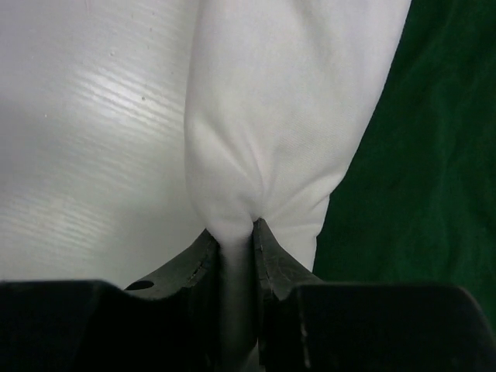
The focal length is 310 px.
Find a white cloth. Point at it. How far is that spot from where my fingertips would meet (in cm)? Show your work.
Where the fingertips would meet: at (238, 227), depth ≈ 14.9 cm
White cloth: at (288, 74), depth ≈ 14.0 cm
Ahead = object depth - fingertip depth = 14.0 - 14.9 = -0.9 cm
Right of the fingertips ≈ 2.3 cm
Down from the fingertips ≈ -7.1 cm
Total distance = sqrt(ahead^2 + right^2 + down^2) = sqrt((-0.9)^2 + 2.3^2 + (-7.1)^2) = 7.5 cm
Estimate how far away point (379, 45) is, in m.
0.145
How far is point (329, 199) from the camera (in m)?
0.163
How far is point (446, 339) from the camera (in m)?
0.030
